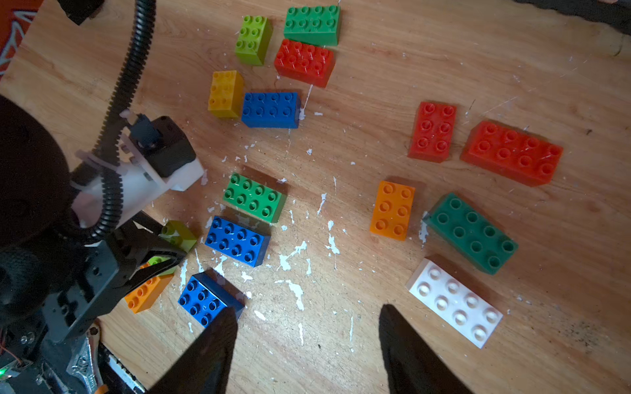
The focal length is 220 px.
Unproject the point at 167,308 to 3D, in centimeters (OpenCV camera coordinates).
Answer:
(-17.0, 13.0, 26.5)

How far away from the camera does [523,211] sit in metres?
0.199

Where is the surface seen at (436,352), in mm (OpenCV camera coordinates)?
(114, 134, 197)

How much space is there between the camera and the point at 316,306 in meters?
0.226

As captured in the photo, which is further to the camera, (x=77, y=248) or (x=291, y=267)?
(x=291, y=267)

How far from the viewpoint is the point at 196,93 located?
1.001ft

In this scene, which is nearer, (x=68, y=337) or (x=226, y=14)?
(x=68, y=337)

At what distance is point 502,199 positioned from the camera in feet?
0.671

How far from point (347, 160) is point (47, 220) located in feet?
0.736

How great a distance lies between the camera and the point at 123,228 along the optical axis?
17.4 centimetres

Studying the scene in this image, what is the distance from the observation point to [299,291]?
23.2 centimetres

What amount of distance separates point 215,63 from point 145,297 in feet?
0.950

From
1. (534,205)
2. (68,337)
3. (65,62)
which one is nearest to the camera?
(68,337)

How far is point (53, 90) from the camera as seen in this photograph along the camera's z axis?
378 mm

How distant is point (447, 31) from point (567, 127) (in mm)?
143

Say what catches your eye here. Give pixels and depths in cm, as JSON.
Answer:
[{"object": "lego", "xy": [254, 198], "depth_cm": 23.9}]

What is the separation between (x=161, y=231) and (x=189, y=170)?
0.091 metres

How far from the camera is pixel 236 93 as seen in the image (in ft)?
0.896
